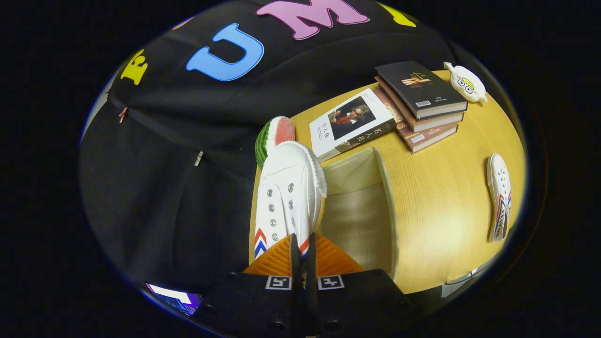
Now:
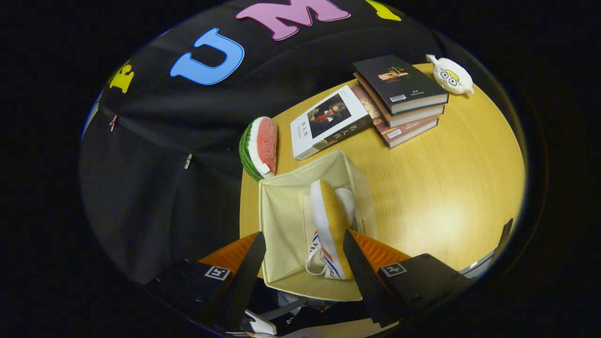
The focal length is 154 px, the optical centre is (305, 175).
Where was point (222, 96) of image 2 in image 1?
[238, 93]
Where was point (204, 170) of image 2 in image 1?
[215, 169]
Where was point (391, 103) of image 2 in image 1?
[417, 108]
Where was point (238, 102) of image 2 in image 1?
[255, 101]
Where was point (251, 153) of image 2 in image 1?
[269, 152]
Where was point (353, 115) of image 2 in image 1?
[378, 118]
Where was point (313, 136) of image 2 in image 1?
[336, 137]
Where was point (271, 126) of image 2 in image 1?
[290, 126]
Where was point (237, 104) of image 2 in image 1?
[253, 103]
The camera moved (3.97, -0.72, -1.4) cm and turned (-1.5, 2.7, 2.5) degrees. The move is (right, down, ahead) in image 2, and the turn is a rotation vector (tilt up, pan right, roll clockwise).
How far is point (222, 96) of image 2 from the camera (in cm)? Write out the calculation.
In image 1: (238, 93)
Lens distortion: too large to triangulate
Depth ≈ 60.7 cm
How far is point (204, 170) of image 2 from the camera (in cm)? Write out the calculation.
In image 1: (215, 169)
Lens distortion: too large to triangulate
Depth ≈ 95.5 cm
